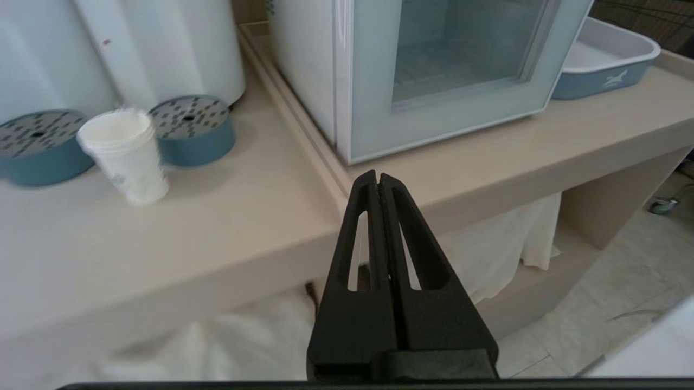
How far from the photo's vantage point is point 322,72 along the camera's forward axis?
473 millimetres

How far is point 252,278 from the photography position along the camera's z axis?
41.5 centimetres

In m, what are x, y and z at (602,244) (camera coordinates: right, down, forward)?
(0.753, 0.137, 1.029)

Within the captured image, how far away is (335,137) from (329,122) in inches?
0.86

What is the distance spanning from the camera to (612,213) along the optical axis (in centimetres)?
97.3

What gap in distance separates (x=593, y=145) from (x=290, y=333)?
654mm

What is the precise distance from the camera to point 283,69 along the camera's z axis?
0.679 meters

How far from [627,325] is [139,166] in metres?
1.678

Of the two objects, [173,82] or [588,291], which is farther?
[588,291]

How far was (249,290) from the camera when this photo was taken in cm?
43.0

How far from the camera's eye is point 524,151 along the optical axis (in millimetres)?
542

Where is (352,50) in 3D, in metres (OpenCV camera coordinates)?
(0.005, -0.162, 0.385)

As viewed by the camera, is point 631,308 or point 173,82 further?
point 631,308

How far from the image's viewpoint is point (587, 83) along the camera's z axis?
65.4cm

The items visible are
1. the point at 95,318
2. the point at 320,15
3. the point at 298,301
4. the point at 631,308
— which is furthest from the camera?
the point at 631,308

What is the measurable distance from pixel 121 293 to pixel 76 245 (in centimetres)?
10.0

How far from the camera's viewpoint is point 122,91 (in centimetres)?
54.8

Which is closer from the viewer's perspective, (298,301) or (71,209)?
(71,209)

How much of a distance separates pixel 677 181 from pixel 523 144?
1888 millimetres

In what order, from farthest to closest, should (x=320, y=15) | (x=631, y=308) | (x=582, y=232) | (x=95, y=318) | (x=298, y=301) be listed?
1. (x=631, y=308)
2. (x=582, y=232)
3. (x=298, y=301)
4. (x=320, y=15)
5. (x=95, y=318)

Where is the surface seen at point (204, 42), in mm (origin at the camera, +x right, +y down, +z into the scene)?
(-212, -230, 517)

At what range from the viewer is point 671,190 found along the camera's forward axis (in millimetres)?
1769

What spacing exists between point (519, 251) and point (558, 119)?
41.0cm
